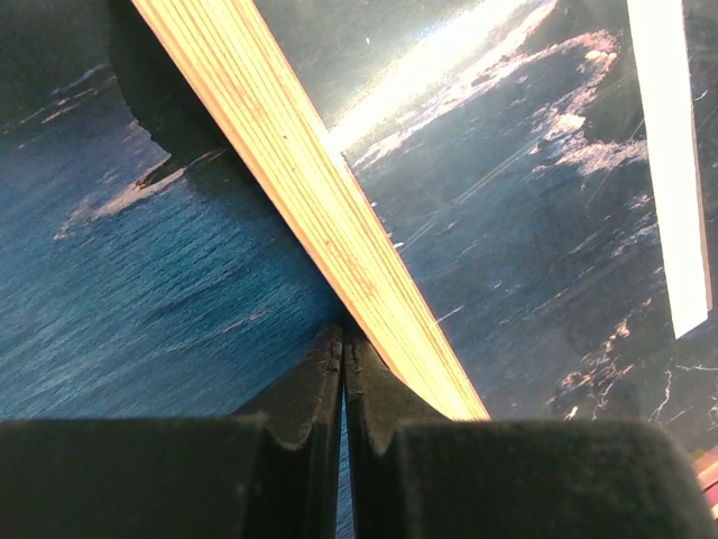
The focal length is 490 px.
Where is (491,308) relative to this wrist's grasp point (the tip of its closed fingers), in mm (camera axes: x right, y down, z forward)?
(51, -6, 16)

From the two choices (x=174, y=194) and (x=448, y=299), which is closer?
(x=174, y=194)

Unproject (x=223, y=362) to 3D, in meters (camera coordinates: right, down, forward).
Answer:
(-0.039, 0.027, 0.139)

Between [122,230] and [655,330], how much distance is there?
8.10 inches

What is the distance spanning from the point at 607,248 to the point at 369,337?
0.322ft

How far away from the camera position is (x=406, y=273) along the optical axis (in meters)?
0.143

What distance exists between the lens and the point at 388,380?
9.6 cm

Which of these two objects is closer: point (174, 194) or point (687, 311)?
point (174, 194)

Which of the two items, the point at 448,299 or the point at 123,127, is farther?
the point at 448,299

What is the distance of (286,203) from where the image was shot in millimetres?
114

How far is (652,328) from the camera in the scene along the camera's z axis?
0.203m

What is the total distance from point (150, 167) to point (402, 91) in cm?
6.4

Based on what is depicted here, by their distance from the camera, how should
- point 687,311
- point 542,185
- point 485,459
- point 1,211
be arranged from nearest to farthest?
point 485,459
point 1,211
point 542,185
point 687,311

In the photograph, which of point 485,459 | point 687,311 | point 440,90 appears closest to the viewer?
point 485,459

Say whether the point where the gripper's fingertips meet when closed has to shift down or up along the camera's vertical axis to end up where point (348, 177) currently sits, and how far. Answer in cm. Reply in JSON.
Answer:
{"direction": "up", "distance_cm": 4.2}

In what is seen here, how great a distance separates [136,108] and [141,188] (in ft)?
0.059

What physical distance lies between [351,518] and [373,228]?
0.274 feet

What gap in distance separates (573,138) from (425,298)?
6.6cm

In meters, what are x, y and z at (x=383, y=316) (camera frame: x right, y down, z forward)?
(0.007, 0.013, 0.134)

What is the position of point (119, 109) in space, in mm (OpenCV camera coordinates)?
(-52, -35, 104)

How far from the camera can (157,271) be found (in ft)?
0.399

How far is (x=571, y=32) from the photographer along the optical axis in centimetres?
13.3

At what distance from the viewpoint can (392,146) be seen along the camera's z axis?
0.423 feet

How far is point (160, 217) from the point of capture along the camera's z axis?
11.6cm

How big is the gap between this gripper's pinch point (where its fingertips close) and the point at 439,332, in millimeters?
30

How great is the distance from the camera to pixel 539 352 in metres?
0.183

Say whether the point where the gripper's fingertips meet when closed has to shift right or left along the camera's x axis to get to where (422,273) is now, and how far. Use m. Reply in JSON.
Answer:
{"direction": "right", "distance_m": 0.025}
